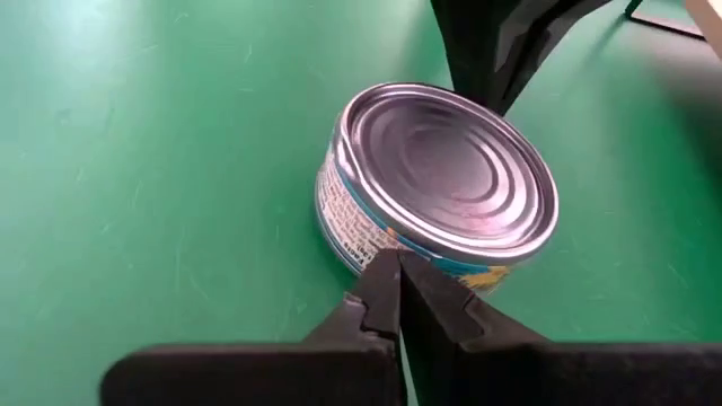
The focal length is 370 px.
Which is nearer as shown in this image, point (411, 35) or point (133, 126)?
point (133, 126)

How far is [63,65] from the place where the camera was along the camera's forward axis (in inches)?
6.60

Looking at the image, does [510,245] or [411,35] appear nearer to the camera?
[510,245]

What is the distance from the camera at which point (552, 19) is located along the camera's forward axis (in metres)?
0.133

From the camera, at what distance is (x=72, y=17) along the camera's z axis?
0.186m

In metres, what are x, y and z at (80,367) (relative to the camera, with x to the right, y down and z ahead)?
(-0.083, 0.048, 0.108)

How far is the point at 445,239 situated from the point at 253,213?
8.0 centimetres

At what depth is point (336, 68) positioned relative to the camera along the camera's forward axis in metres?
0.205

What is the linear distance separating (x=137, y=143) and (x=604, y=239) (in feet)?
0.716

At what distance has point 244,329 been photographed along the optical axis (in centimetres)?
12.2

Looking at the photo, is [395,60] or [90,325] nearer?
[90,325]

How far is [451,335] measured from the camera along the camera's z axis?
0.196ft

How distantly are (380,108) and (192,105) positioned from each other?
98 mm

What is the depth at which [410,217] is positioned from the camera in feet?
0.334

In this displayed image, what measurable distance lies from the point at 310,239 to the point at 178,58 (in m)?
0.122

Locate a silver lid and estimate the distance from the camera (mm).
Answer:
[446,169], 118 mm

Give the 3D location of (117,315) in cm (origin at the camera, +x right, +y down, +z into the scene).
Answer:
(-7.8, 3.6, 11.7)

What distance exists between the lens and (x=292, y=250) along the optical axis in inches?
5.55
